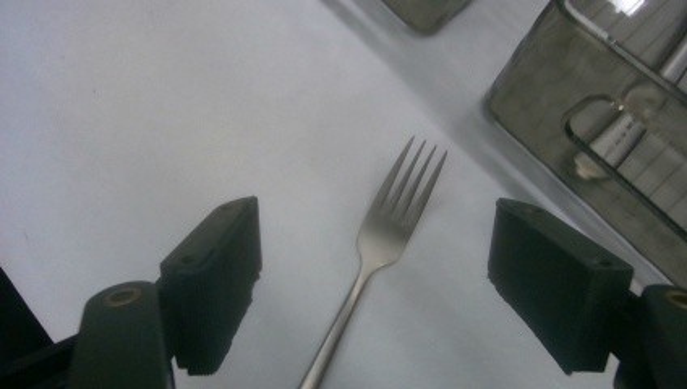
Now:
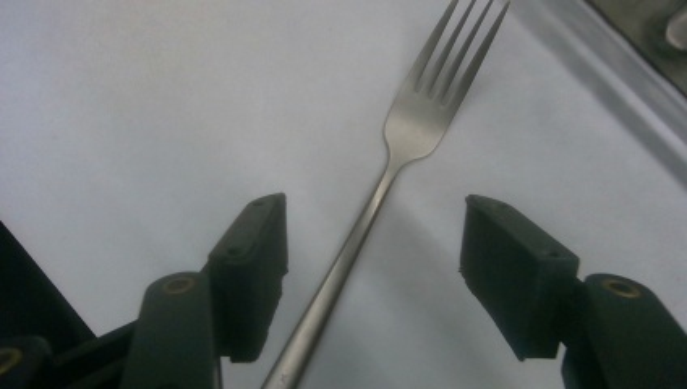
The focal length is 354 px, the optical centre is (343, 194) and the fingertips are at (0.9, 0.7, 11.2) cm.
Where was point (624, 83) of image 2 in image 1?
[550, 200]
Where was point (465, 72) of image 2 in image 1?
[421, 195]
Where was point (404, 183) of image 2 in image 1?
[375, 286]
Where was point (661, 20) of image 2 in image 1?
[570, 156]
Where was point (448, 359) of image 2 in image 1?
out of view
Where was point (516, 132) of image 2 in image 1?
[465, 241]
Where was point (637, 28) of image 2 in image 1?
[554, 160]
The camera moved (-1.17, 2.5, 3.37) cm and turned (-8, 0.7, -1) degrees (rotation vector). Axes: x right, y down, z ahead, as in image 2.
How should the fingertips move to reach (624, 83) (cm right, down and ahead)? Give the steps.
Match in image 1: (550, 200)
Lens distortion: small
With the camera's turn undone = (550, 200) rotated by (8, -0.7, 1) degrees = (546, 154)
Parallax in x = 546 - 624 = -78 px
Pixels from centre = 546 - 343 = 203 px
Depth = (focal length × move right - pixels from centre × move ahead) / parallax = (354 × (-1.17) - 203 × 3.37) / (-78) = (-414.18 - 684.11) / (-78) = -1098.29 / (-78) = 14.1 cm
Right of the camera ≈ 11.4 cm
Down from the camera ≈ -4.5 cm
From the fingertips = (right, down, depth) - fingertips = (11.4, -4.5, 14.1) - (0.9, 0.7, 11.2) = (10.5, -5.2, 2.9) cm
Would the fingertips close on that exact spot? no
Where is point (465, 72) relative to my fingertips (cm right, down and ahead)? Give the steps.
Match in image 1: (421, 195)
Lens distortion: small
With the camera's turn undone = (421, 195) rotated by (8, -0.7, 1) degrees = (418, 147)
Parallax in y = 147 - 72 = 75 px
Pixels from centre = 147 - 194 = -47 px
Depth = (focal length × move down - pixels from centre × move ahead) / parallax = (354 × 2.5 - (-47) × 3.37) / 75 = (885 - (-158.39)) / 75 = 1043.39 / 75 = 13.9 cm
Right of the camera = (x - centre x) × depth / focal length = (465 - 343) × 13.9 / 354 = 4.8 cm
Down from the camera = (y - centre y) × depth / focal length = (72 - 194) × 13.9 / 354 = -4.8 cm
From the fingertips = (right, down, depth) - fingertips = (4.8, -4.8, 13.9) - (0.9, 0.7, 11.2) = (3.9, -5.5, 2.7) cm
Would the fingertips close on that exact spot? no
